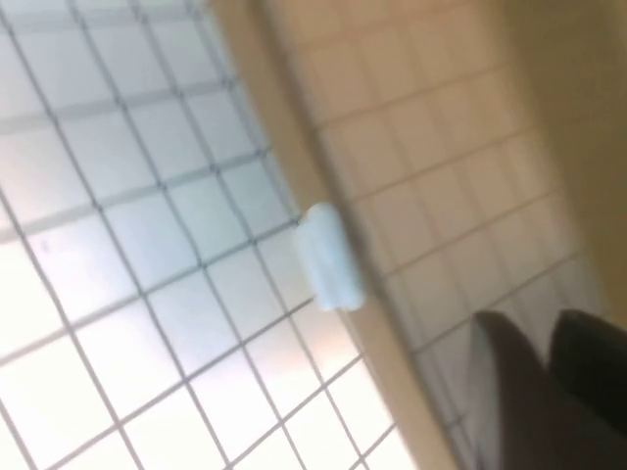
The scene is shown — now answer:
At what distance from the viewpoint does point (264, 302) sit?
1.171 feet

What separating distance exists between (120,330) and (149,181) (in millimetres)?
87

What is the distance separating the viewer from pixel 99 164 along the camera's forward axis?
31.4 cm

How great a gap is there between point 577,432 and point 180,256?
282mm

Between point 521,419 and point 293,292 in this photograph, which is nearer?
point 521,419

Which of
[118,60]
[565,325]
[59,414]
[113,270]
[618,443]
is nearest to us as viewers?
[618,443]

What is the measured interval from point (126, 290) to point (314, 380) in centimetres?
12.8

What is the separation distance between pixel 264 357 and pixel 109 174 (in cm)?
13.3

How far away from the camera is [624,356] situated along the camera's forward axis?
0.09 meters

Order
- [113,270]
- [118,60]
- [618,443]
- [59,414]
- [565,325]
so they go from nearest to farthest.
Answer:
1. [618,443]
2. [565,325]
3. [59,414]
4. [113,270]
5. [118,60]

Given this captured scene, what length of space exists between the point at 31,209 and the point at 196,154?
10.7 centimetres

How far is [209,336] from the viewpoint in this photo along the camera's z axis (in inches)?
12.80

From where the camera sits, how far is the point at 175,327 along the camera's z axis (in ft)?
1.03

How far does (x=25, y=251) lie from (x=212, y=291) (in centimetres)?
9.9

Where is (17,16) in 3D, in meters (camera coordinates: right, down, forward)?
(-0.152, -0.119, 0.314)

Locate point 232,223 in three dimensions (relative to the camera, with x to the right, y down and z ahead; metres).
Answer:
(-0.045, -0.011, 0.361)

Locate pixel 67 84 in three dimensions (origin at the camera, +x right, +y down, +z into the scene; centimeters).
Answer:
(-12.7, -8.4, 31.8)

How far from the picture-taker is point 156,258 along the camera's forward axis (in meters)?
0.32

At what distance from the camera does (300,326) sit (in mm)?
368

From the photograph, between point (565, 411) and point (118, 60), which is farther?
point (118, 60)

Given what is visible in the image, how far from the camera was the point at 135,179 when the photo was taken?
328 mm

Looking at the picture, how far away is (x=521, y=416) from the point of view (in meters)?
0.07

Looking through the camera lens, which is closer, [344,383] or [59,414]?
[59,414]
